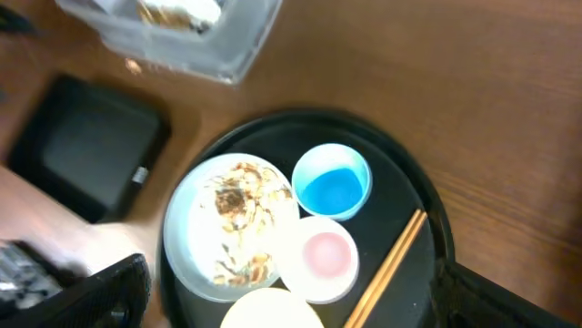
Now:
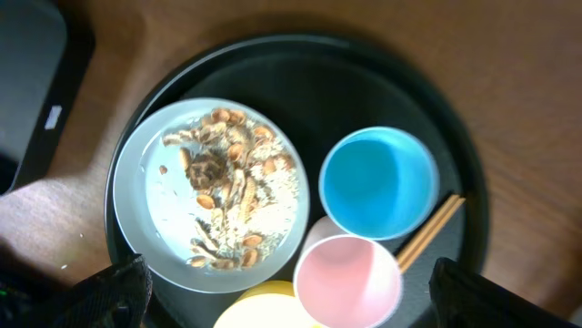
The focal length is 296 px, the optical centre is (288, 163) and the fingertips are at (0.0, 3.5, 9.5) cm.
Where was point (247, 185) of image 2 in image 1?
[257, 211]
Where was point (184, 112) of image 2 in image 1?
[218, 164]
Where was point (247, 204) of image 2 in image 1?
[256, 226]
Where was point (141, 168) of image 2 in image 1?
[186, 204]
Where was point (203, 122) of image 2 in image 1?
[229, 170]
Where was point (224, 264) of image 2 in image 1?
[238, 280]
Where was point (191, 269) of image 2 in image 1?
[213, 285]
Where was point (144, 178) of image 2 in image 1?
[187, 212]
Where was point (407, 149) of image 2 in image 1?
[359, 166]
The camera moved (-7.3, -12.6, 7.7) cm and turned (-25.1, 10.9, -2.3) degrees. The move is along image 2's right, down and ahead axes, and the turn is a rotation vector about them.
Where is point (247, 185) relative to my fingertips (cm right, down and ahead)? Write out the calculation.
In image 1: (257, 211)
Lens distortion: small
Corrected for the turn = (257, 211) rotated by (25.1, -10.9, 2.3) degrees = (196, 75)
Parallax in y = 75 - 185 = -110 px
Pixels from centre = 75 - 163 = -88 px
Depth = (focal length * move down - pixels from centre * move ahead) / parallax = (296 * (-12.6) - (-88) * 7.7) / (-110) = (-3729.6 - (-677.6)) / (-110) = -3052 / (-110) = 27.7 cm
Right of the camera = (x - centre x) * depth / focal length = (247 - 288) * 27.7 / 296 = -3.8 cm
Down from the camera = (y - centre y) * depth / focal length = (185 - 163) * 27.7 / 296 = 2.1 cm
Offset = (right, down, depth) - fingertips = (-3.8, 2.1, 27.7) - (0.0, 3.5, 9.5) = (-3.8, -1.4, 18.2) cm
If I closed now, would that point be between the fingertips? no
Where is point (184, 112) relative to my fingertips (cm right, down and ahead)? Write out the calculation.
In image 1: (218, 164)
Lens distortion: small
Corrected for the turn = (218, 164) rotated by (25.1, -10.9, 2.3) degrees = (145, 15)
Parallax in y = 15 - 112 = -97 px
Pixels from centre = 15 - 163 = -148 px
Depth = (focal length * move down - pixels from centre * move ahead) / parallax = (296 * (-12.6) - (-148) * 7.7) / (-97) = (-3729.6 - (-1139.6)) / (-97) = -2590 / (-97) = 26.7 cm
Right of the camera = (x - centre x) * depth / focal length = (184 - 288) * 26.7 / 296 = -9.4 cm
Down from the camera = (y - centre y) * depth / focal length = (112 - 163) * 26.7 / 296 = -4.6 cm
Offset = (right, down, depth) - fingertips = (-9.4, -4.6, 26.7) - (0.0, 3.5, 9.5) = (-9.4, -8.1, 17.2) cm
If I closed now, would that point be between the fingertips? no
